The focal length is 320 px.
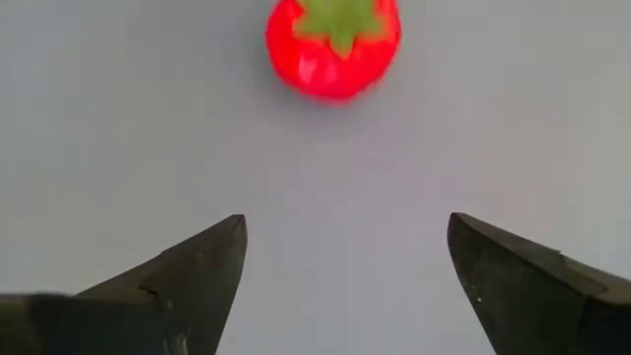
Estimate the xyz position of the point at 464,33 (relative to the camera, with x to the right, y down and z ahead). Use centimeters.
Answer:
(10.3, -9.9, 21.9)

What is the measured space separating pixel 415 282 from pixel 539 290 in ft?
0.528

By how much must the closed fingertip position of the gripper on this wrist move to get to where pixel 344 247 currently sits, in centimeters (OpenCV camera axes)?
(0.9, 2.8, 10.2)

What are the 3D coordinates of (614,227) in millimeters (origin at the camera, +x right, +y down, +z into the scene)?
(236, 40, 250)

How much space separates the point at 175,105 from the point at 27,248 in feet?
0.377

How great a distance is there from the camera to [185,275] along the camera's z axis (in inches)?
2.65

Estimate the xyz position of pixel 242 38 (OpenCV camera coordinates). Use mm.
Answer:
(-44, -83, 193)

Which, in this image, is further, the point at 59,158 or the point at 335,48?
the point at 59,158

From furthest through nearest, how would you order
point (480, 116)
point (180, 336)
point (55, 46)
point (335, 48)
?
point (480, 116)
point (55, 46)
point (335, 48)
point (180, 336)

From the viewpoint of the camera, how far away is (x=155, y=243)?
0.623 ft

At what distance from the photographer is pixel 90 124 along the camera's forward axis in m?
0.181

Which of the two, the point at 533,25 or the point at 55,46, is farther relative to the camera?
the point at 533,25

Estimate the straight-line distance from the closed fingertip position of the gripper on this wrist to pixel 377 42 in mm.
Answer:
100

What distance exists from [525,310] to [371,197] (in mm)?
140

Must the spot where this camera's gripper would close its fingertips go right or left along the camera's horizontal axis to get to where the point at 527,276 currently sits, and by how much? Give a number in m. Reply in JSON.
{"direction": "right", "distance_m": 0.038}

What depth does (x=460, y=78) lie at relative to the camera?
22.0 centimetres

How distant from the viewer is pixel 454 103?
220 mm

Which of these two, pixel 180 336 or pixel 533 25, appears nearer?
pixel 180 336

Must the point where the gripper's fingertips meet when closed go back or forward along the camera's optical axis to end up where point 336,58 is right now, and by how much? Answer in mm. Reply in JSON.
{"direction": "forward", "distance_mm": 46}

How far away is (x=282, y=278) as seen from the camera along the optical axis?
20.5 cm

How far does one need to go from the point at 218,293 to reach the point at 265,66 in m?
0.150

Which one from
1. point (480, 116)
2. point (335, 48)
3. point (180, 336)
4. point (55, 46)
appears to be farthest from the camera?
point (480, 116)

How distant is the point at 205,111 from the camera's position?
0.192m

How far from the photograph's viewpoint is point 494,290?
85 millimetres

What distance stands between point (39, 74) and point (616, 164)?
0.395m

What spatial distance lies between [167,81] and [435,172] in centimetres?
18.0

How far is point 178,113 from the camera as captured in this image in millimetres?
189
